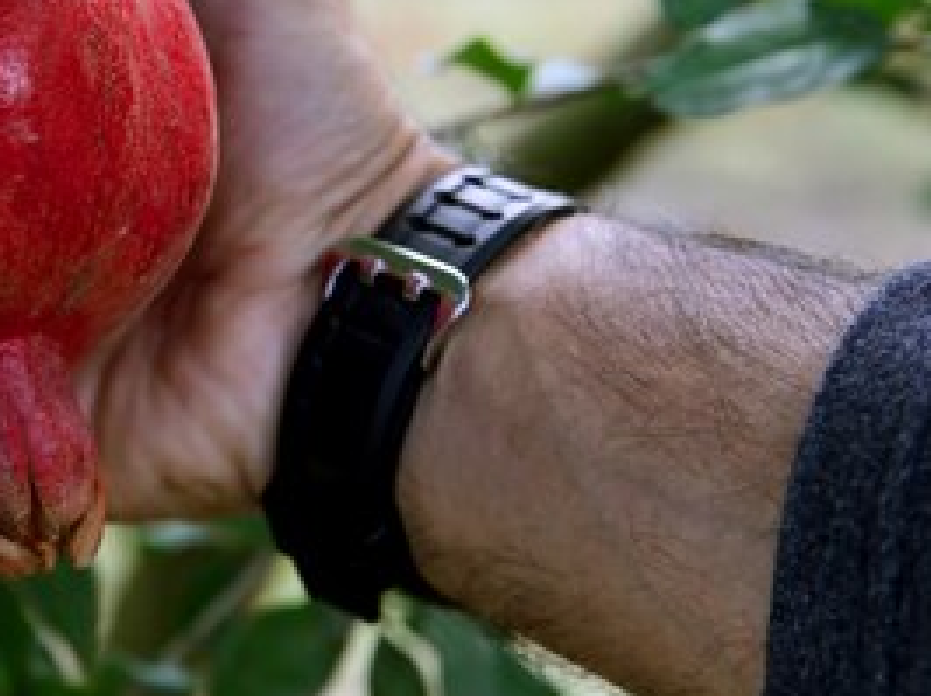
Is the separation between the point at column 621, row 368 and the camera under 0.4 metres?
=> no
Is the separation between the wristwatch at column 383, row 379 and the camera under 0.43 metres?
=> no
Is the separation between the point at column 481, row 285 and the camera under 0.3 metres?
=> no
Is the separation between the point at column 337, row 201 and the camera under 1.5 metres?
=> yes
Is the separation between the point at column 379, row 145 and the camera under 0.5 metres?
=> no
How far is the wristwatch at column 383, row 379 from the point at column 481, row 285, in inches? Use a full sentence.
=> Taking depth into account, the wristwatch at column 383, row 379 and the point at column 481, row 285 are 0.9 inches apart.
